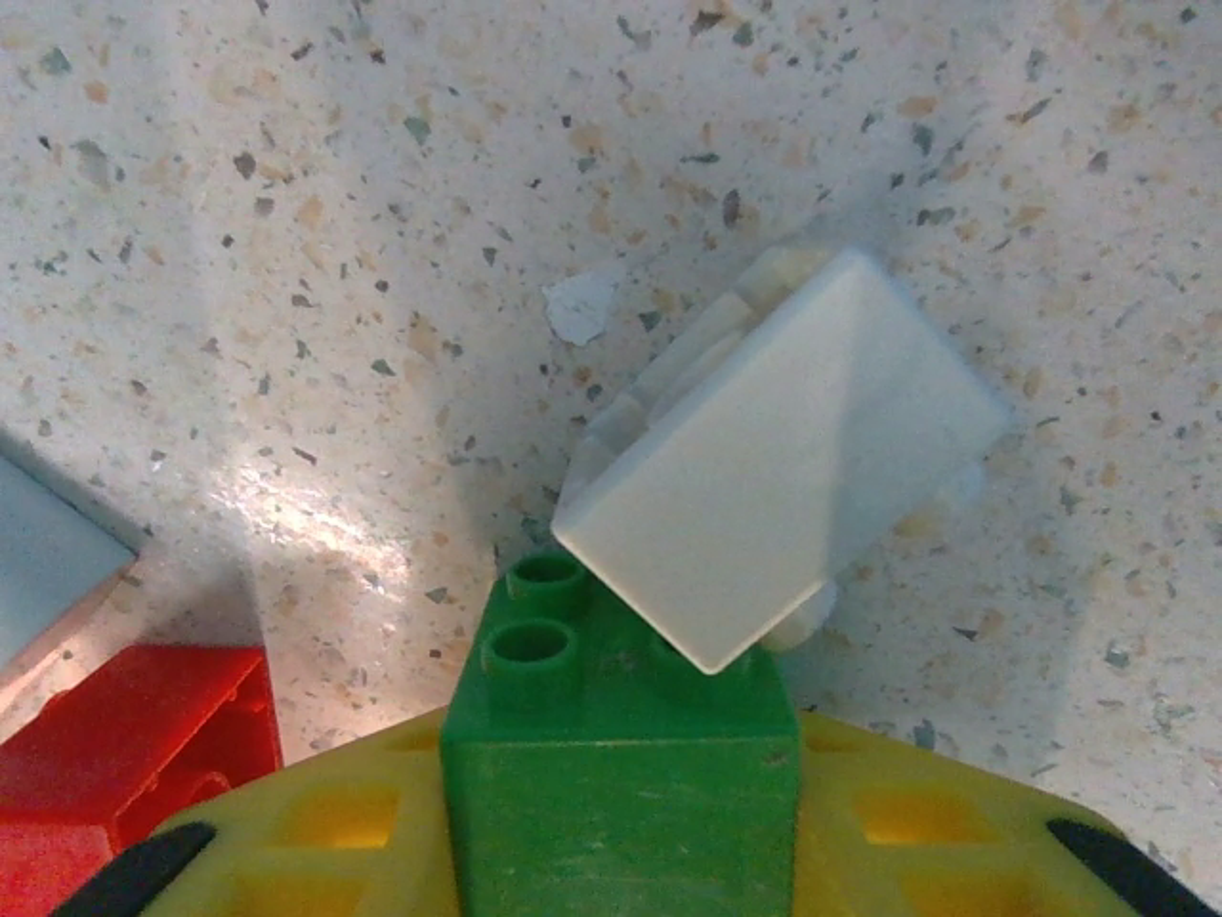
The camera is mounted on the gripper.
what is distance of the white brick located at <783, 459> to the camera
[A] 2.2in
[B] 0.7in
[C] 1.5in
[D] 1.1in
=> [A]
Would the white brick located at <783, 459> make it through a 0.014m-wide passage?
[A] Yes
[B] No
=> [B]
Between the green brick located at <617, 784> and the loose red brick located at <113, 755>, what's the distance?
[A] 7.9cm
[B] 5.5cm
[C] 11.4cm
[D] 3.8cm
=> [B]
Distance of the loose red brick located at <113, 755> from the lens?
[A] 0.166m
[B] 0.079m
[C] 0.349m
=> [B]
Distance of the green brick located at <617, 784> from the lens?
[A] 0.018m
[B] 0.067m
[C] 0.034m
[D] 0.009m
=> [B]
